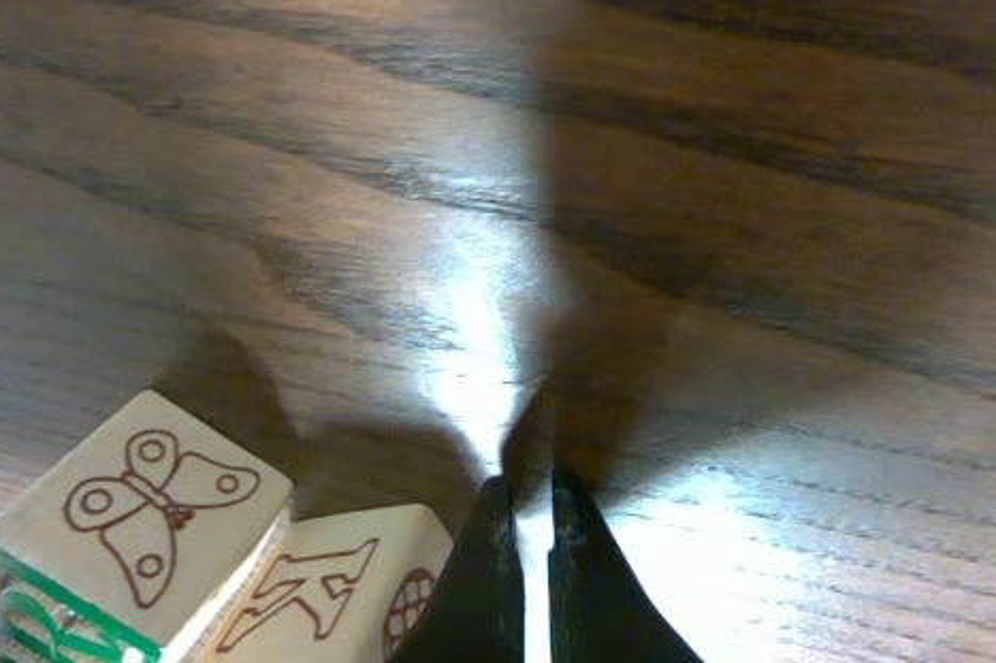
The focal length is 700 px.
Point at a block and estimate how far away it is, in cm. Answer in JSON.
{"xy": [116, 557], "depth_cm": 9.0}
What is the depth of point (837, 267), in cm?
7.1
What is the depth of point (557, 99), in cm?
7.0
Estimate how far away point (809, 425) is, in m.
0.080
